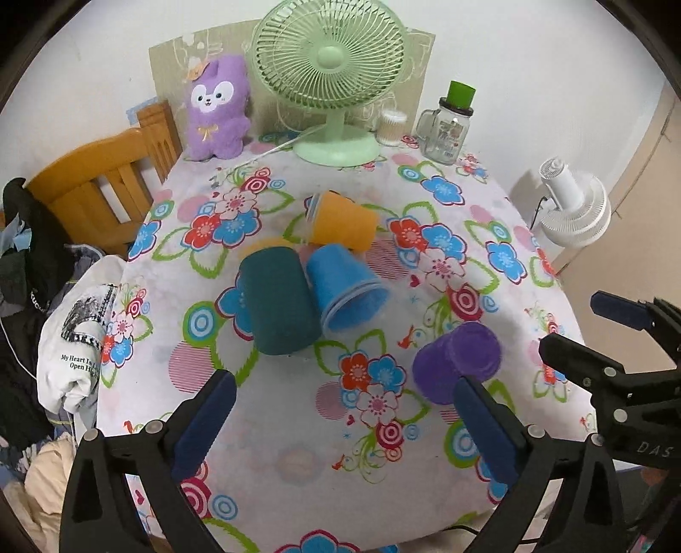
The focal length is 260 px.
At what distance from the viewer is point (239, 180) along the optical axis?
40.4 cm

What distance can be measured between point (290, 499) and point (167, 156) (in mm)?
667

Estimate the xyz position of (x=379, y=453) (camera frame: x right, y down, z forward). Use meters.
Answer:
(0.036, 0.151, 0.216)

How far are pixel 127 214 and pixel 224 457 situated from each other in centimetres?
74.0

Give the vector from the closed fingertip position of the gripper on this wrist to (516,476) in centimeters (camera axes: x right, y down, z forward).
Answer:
(5.4, 2.1, -7.7)

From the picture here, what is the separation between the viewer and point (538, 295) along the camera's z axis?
0.329m

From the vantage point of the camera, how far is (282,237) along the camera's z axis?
1.108 feet

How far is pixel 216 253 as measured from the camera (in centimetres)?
31.8

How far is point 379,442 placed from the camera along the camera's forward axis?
22.2cm

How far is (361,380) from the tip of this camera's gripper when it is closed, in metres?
0.133

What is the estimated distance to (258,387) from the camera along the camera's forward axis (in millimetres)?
240

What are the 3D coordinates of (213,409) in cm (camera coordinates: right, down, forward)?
(-5.1, 4.5, 8.8)

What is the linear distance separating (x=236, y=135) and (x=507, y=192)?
86.5cm

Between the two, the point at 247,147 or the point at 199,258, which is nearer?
the point at 199,258

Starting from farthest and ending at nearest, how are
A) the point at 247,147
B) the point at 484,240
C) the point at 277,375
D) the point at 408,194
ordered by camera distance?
the point at 247,147, the point at 408,194, the point at 484,240, the point at 277,375

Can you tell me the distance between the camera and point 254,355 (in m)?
0.256

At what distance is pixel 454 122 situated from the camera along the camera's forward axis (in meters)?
0.396

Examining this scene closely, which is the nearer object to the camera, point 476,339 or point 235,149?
point 476,339

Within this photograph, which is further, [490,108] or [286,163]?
[490,108]

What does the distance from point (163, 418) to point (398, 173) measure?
52.0 cm

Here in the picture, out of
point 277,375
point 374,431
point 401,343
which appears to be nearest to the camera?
point 374,431

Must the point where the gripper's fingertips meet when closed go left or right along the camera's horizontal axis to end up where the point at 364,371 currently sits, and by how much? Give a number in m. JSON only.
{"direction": "right", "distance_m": 0.022}

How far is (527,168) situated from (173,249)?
1.003 meters

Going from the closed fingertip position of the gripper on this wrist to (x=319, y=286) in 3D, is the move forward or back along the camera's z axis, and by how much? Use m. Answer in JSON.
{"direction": "forward", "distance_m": 0.118}

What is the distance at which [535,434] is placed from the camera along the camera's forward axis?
2.36 inches

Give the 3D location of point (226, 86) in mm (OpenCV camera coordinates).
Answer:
(-215, -390, 332)

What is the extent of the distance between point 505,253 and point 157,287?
0.521 meters
